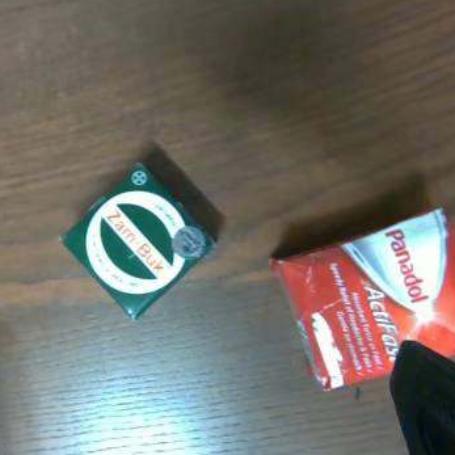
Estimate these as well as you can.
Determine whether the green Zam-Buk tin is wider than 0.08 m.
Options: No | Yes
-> No
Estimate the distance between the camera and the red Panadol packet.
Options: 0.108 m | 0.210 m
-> 0.210 m
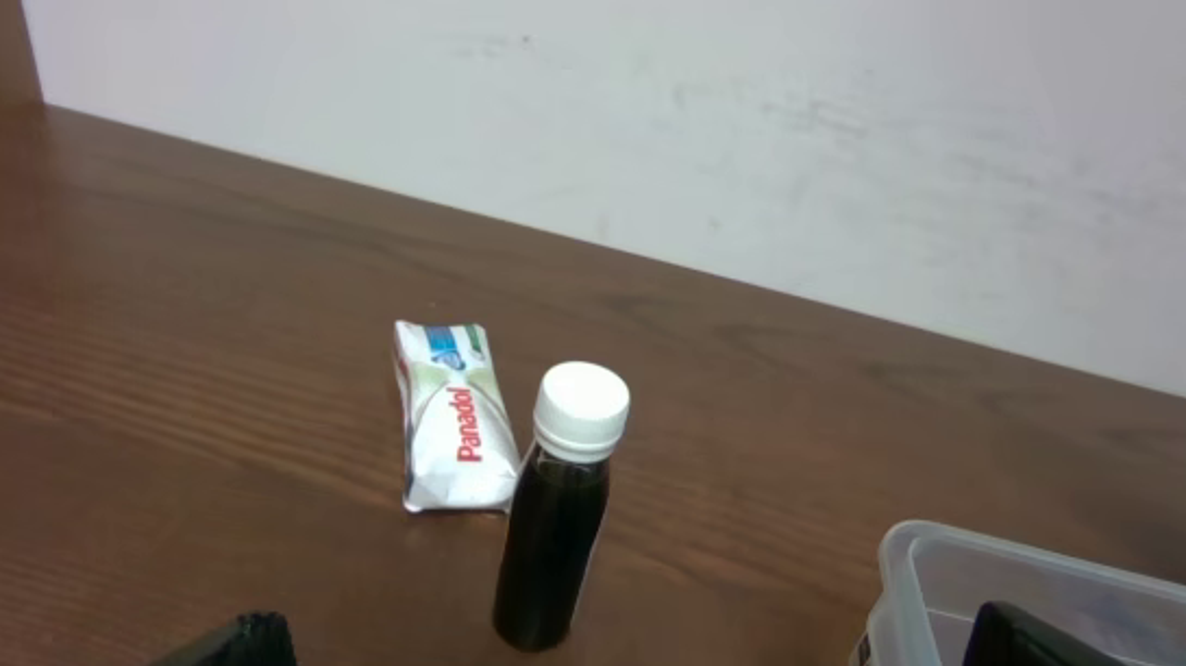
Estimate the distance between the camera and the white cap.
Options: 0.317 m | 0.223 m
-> 0.223 m
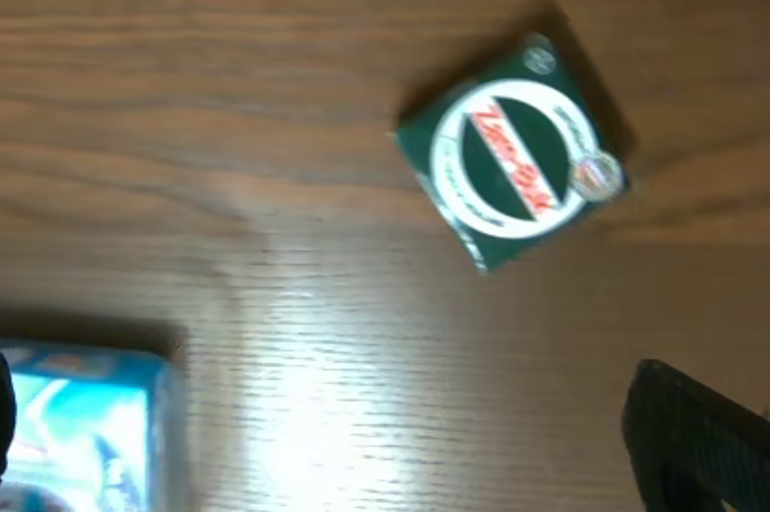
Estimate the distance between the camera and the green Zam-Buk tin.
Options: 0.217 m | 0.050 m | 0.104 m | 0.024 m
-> 0.217 m
